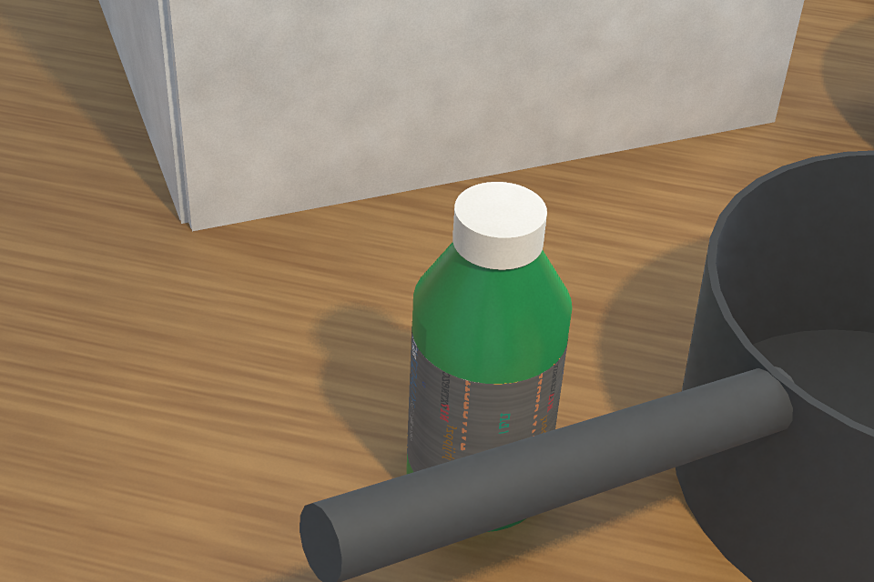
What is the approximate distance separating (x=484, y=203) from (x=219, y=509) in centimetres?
16.0

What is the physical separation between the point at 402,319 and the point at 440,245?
0.181 feet

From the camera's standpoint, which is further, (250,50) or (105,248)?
(105,248)

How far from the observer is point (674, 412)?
1.341 ft

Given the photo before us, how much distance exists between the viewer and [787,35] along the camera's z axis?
68.5 cm

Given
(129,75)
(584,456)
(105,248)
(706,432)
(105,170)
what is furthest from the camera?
(129,75)

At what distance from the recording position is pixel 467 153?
2.165 feet

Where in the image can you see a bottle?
(487, 332)

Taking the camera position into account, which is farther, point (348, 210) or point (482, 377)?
point (348, 210)

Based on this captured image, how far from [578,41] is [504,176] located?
7.7cm

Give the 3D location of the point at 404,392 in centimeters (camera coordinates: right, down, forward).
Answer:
(-1.3, 4.2, 55.6)

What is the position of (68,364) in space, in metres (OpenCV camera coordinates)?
(-0.153, 0.030, 0.560)

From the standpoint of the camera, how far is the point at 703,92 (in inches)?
27.16

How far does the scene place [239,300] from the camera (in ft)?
1.952

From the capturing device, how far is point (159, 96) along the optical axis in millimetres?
616

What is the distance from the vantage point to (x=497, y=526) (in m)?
0.374

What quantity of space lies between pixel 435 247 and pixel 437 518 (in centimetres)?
28.3

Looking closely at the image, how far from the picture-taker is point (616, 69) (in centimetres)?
66.0
